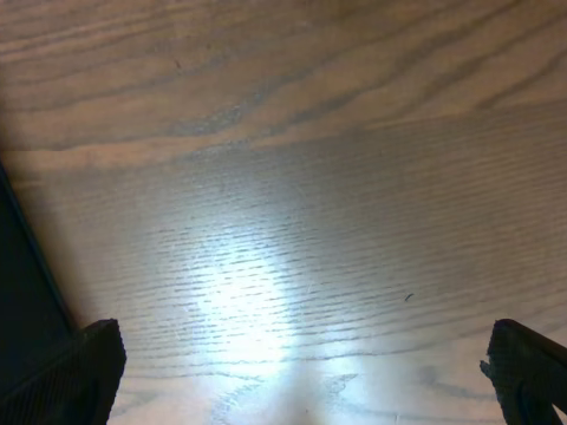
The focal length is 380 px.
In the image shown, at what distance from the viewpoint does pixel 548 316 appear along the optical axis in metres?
0.258

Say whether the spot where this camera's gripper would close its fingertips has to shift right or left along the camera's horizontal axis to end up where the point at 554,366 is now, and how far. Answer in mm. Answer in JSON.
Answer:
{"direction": "right", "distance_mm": 46}

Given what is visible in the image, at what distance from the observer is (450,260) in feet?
0.831

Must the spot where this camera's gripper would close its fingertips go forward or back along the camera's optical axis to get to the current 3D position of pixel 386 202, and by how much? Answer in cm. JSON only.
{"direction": "forward", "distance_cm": 15.1}

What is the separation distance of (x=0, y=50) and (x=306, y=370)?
0.973 ft

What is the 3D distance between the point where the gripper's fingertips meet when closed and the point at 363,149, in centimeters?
16.7

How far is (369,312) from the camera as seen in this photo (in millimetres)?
271

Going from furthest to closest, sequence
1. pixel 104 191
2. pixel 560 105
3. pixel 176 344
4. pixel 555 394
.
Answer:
pixel 176 344, pixel 104 191, pixel 560 105, pixel 555 394

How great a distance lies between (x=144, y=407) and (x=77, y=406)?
0.895ft

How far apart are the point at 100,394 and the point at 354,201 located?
7.42 inches

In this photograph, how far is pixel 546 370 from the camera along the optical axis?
0.071 m

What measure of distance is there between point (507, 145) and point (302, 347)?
7.74 inches

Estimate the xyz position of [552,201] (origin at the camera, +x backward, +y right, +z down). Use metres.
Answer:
(-0.234, 0.171, -0.007)

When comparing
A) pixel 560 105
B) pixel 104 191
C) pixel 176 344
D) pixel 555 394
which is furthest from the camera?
pixel 176 344

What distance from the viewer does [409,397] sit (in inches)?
11.45

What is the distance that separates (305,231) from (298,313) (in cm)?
6.3

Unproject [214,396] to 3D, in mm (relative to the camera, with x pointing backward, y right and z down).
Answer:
(-309, -55, 147)

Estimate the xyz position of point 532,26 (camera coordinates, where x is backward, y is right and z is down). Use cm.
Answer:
(-20.6, 13.9, -10.4)

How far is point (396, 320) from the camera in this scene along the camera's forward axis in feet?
0.891

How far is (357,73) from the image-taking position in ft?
0.734

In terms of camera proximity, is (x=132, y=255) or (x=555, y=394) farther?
(x=132, y=255)

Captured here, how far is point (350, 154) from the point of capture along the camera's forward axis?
239 millimetres

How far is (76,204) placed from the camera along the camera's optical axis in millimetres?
270

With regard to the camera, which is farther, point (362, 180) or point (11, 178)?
point (11, 178)

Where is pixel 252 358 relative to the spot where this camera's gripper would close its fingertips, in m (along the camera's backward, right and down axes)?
(-0.199, -0.028, 0.077)

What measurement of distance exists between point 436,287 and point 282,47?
0.611ft

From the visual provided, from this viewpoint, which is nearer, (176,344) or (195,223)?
(195,223)
